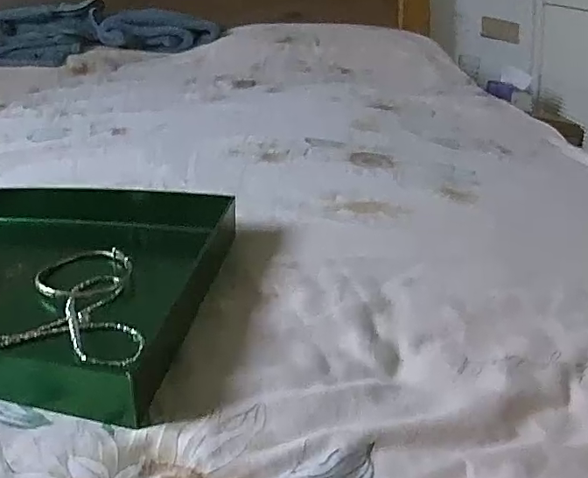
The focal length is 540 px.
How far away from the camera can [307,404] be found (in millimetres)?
253

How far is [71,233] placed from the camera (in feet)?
1.391

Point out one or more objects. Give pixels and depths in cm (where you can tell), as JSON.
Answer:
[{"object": "bedspread", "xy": [450, 343], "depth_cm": 30.8}, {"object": "chain", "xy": [78, 308]}]

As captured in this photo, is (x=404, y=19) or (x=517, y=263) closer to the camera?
(x=517, y=263)

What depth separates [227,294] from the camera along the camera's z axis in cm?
34.3

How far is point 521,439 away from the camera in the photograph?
0.787ft

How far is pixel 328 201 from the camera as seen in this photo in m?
0.491

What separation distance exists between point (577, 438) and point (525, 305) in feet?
0.406

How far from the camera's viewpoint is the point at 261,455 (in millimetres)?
220

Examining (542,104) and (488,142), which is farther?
(542,104)

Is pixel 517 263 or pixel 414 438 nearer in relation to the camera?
pixel 414 438

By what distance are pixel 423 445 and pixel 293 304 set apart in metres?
0.130

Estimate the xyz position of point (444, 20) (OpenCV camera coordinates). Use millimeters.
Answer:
(605, -847, 1904)

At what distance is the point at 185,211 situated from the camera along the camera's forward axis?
0.426 meters

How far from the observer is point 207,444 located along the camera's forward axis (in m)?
0.225

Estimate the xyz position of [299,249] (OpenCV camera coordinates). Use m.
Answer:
(0.004, 0.008, 0.401)

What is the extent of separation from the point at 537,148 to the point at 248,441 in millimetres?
768

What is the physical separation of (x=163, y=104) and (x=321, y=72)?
19.84 inches
